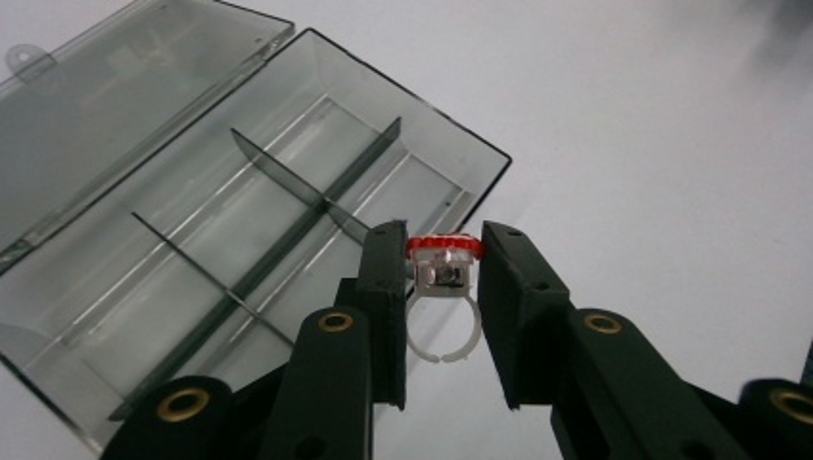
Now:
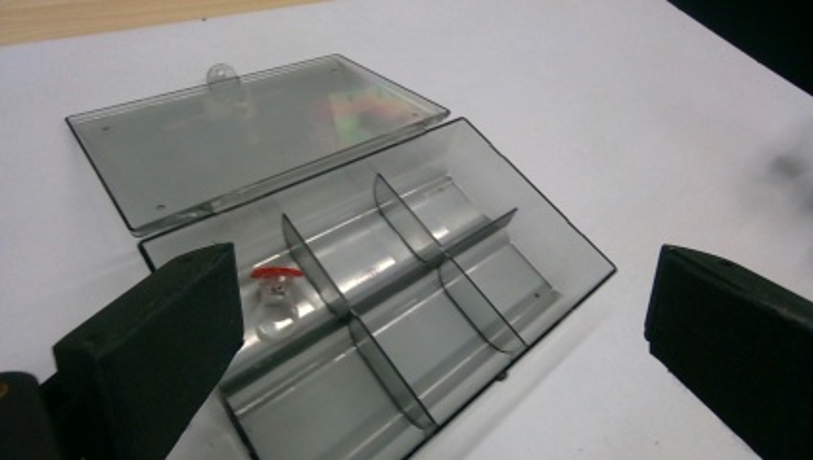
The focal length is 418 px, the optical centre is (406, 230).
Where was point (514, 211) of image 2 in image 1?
[399, 120]
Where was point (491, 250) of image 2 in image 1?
[388, 169]
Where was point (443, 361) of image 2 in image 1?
hidden
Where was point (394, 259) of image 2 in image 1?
[284, 214]
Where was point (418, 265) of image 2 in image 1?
[307, 214]
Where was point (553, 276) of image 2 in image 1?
[461, 178]
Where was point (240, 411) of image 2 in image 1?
hidden
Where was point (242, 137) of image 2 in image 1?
[68, 131]
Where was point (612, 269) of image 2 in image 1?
[507, 160]
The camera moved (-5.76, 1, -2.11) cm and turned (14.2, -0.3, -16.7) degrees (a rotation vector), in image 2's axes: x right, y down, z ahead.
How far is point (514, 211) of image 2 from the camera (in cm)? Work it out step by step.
Same point in image 1: (399, 120)
Lens distortion: small
Corrected for the turn = (399, 120) rotated by (-14.2, 0.3, 16.7) degrees = (417, 227)
Shift in x = 417 - 514 = -97 px
Pixels from centre = 417 - 406 = 11 px
Depth = (focal length * move right - pixels from centre * move ahead) / shift = (418 * (-5.76) - 11 * (-2.11)) / (-97) = (-2407.68 - (-23.21)) / (-97) = -2384.47 / (-97) = 24.6 cm
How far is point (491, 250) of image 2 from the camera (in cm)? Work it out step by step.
Same point in image 1: (388, 169)
Lens distortion: small
Corrected for the turn = (388, 169) rotated by (-14.2, 0.3, 16.7) degrees = (393, 269)
Shift in x = 393 - 491 = -98 px
Pixels from centre = 393 - 406 = -13 px
Depth = (focal length * move right - pixels from centre * move ahead) / shift = (418 * (-5.76) - (-13) * (-2.11)) / (-98) = (-2407.68 - 27.43) / (-98) = -2435.11 / (-98) = 24.8 cm
